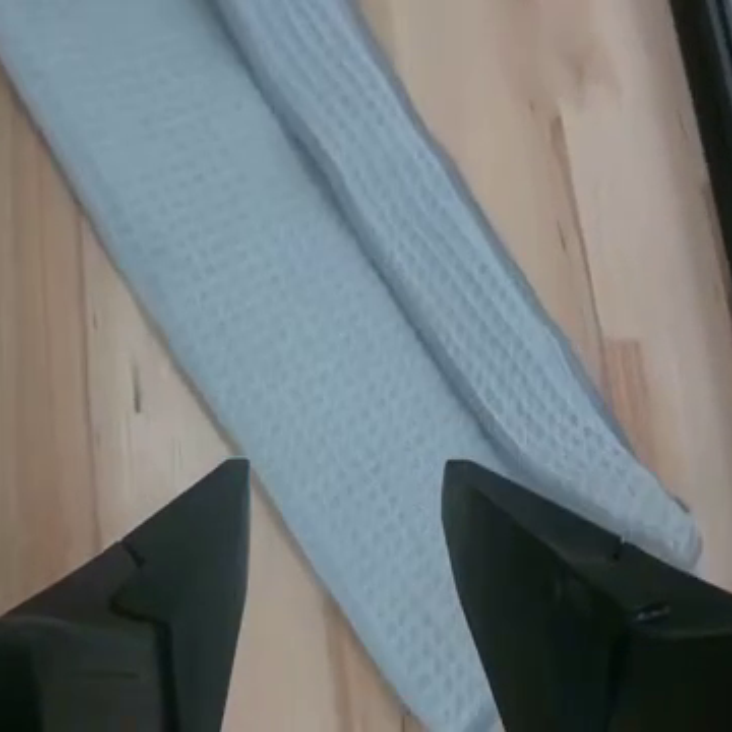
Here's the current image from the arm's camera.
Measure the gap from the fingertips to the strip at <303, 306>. Around 15.4 centimetres.
